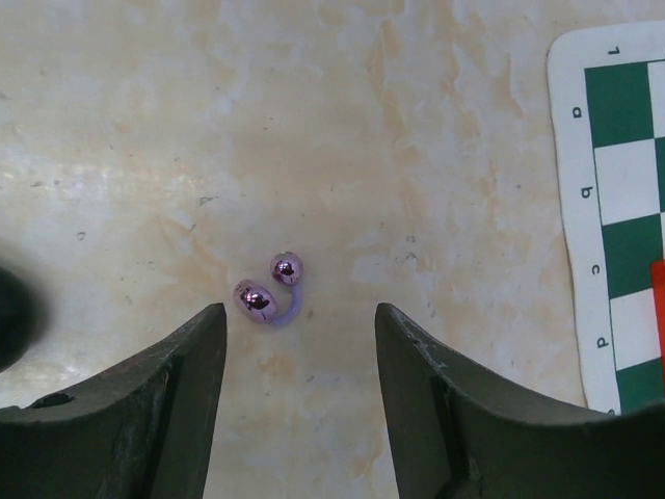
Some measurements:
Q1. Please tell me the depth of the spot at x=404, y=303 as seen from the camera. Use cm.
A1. 19.6 cm

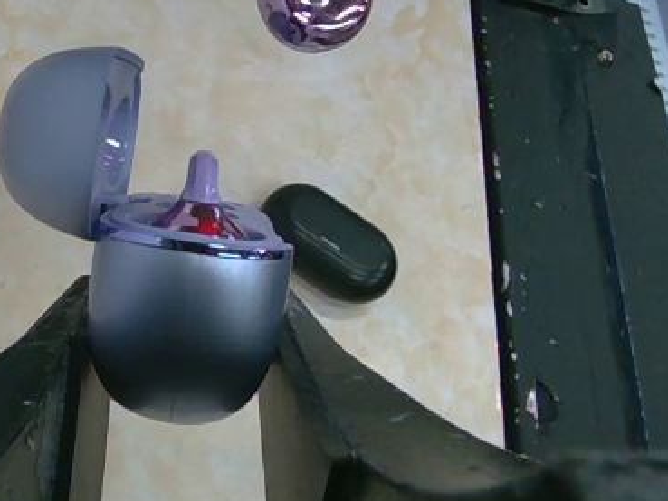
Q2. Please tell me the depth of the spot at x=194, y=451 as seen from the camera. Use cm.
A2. 31.1 cm

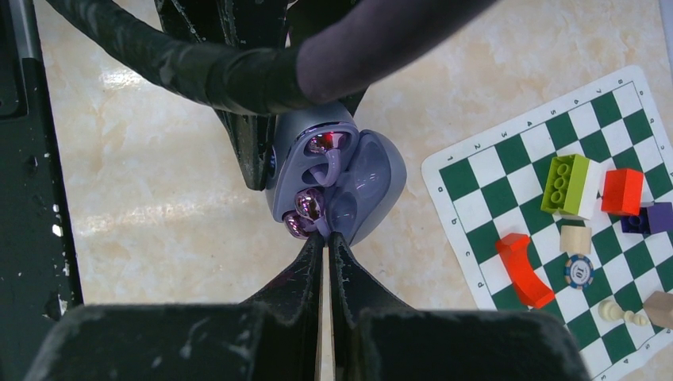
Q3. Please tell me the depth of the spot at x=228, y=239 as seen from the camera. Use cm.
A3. 31.4 cm

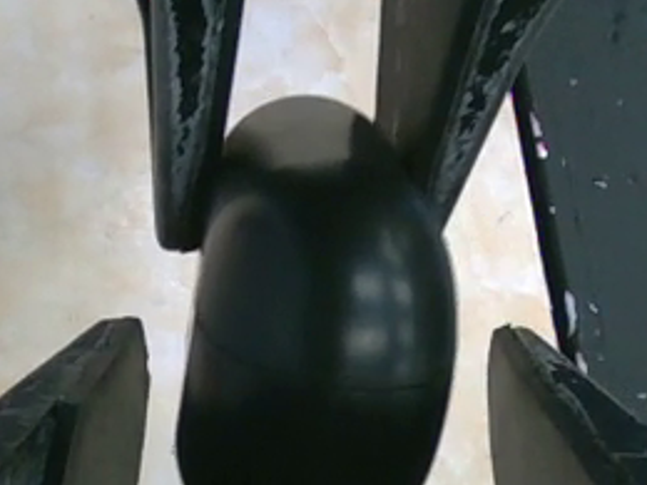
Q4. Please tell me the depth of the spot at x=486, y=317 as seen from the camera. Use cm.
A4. 35.9 cm

